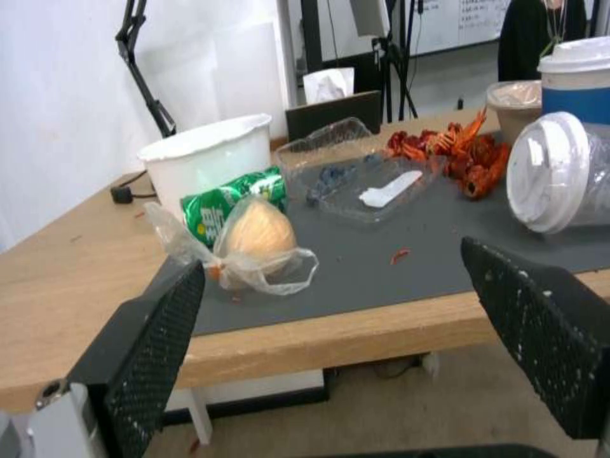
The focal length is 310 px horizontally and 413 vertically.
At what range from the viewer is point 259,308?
30.2cm

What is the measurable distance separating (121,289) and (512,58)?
2.11 metres

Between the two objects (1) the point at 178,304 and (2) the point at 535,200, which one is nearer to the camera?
(1) the point at 178,304

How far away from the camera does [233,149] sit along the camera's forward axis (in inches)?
18.28

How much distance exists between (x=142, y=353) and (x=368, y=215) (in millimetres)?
330

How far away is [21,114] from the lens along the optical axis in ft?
2.86

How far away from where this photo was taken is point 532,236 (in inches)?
12.37

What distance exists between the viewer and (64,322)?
347 millimetres

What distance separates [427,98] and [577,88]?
2.57m

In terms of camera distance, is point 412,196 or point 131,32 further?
point 131,32

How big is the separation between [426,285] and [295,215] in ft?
0.73

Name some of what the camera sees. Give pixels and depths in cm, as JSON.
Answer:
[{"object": "dark grey rectangular mat", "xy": [381, 261], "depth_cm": 33.0}, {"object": "bagged bun", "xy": [257, 232], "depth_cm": 32.8}]

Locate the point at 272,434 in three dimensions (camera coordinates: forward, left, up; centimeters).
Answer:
(111.0, 11.9, -54.7)

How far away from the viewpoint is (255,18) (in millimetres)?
780

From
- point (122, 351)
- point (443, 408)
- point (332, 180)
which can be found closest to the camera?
point (122, 351)

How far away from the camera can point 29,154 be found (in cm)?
90.9

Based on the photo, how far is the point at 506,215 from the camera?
35.7 cm

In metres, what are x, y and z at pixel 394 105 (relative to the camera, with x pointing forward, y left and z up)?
(2.485, -0.723, 0.768)
